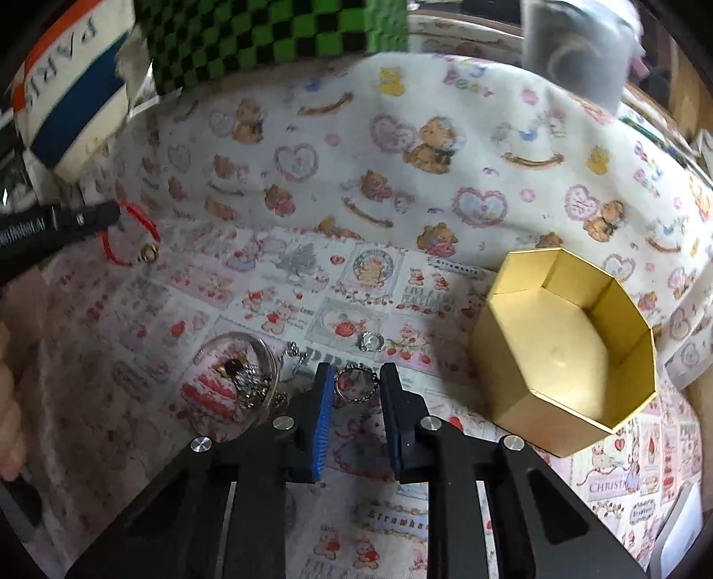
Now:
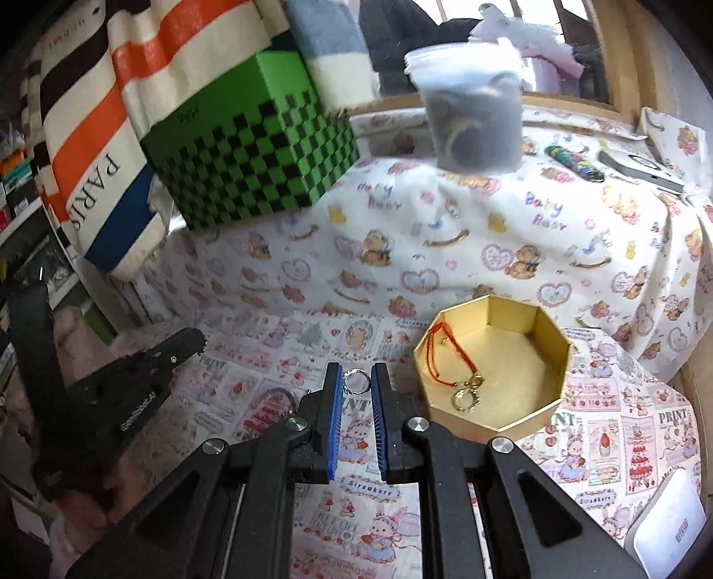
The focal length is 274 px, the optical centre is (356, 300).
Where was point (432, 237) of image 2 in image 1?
[518, 150]
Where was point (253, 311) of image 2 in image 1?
[217, 223]
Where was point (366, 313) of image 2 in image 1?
[382, 242]
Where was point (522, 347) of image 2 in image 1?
[583, 324]
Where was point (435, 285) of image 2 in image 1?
[498, 217]
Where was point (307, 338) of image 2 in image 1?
[292, 263]
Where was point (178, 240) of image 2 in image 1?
[140, 124]
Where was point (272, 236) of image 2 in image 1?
[275, 106]
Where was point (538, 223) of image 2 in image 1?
[638, 179]
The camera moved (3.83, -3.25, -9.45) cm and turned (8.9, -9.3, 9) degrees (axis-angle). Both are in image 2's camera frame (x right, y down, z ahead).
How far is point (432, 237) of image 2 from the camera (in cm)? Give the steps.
Same point in image 1: (518, 150)
Lens distortion: too large to triangulate
Depth by eye ≈ 21.3 cm
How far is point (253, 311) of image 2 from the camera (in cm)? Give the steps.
Same point in image 1: (217, 223)
Lens distortion: too large to triangulate
Depth by eye ≈ 35.8 cm
